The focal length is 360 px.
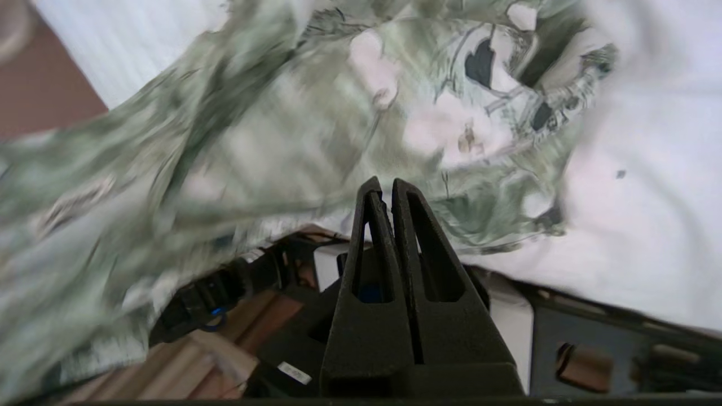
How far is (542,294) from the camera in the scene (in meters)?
0.419

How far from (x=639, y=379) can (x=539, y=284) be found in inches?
5.52

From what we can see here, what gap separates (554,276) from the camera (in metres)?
0.383

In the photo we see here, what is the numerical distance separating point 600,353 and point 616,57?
329 millimetres

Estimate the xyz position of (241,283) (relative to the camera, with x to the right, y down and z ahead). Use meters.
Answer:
(-0.221, 0.146, 0.666)

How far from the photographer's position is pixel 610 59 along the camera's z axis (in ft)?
0.763

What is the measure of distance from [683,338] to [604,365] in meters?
0.094

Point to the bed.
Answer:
(649, 226)

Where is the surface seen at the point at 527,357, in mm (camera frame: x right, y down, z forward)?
(207, 193, 453)

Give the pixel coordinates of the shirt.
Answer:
[282, 146]

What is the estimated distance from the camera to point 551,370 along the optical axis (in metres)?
0.454

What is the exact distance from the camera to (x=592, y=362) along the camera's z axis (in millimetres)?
415

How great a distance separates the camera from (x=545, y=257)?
0.373 m

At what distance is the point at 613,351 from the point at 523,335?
91mm

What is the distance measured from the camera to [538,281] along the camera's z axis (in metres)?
0.404

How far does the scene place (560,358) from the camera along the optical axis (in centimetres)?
43.9
